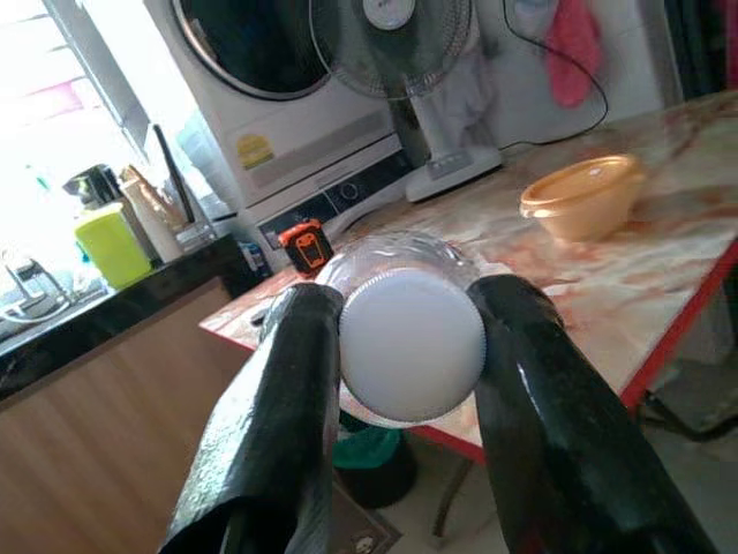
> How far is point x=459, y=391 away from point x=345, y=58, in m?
0.978
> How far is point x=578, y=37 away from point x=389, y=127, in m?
0.533
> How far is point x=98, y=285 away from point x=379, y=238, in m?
1.397
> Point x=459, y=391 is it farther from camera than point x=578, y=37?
no
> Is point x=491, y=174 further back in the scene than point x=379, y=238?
yes
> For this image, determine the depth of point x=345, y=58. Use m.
0.946
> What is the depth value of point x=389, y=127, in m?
1.347
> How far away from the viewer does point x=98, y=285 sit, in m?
1.310
